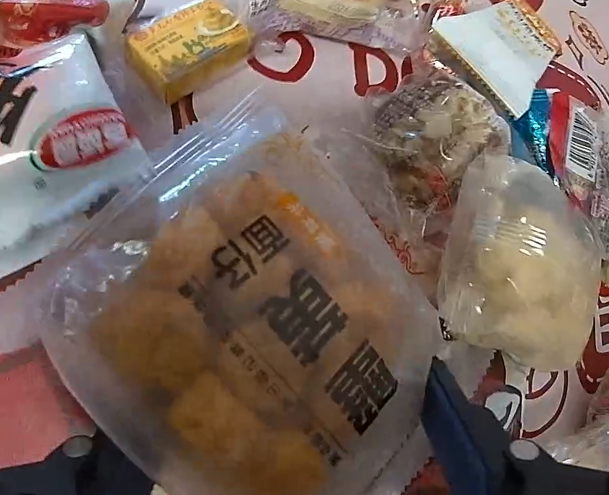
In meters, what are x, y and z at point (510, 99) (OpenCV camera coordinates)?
(0.088, -0.064, 0.150)

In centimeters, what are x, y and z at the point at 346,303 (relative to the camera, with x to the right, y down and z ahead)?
(0.9, 1.3, 9.2)

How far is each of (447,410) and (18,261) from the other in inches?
5.51

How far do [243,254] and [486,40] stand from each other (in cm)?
14.5

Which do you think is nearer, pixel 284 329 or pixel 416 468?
pixel 284 329

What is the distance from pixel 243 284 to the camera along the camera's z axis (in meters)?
0.082

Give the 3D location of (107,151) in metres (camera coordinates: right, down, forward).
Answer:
(-0.044, -0.022, 0.082)

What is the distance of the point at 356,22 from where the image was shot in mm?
150

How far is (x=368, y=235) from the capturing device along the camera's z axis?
10.1cm

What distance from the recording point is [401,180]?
137 mm

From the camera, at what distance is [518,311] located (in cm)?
12.8

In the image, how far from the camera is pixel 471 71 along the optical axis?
0.152 meters

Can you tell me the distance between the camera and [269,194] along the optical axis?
8.8 cm

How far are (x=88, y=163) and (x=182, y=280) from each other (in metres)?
0.035

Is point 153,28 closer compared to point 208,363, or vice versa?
point 208,363

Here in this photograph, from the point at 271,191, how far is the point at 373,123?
7.0cm

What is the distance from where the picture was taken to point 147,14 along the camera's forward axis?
146mm

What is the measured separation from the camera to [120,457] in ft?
0.234

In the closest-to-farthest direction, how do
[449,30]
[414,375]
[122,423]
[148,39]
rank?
[122,423], [414,375], [148,39], [449,30]

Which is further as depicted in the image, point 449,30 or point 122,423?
point 449,30

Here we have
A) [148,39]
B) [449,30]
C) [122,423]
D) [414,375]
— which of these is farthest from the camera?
[449,30]

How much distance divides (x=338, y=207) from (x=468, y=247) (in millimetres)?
55

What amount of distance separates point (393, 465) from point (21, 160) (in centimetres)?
12.0
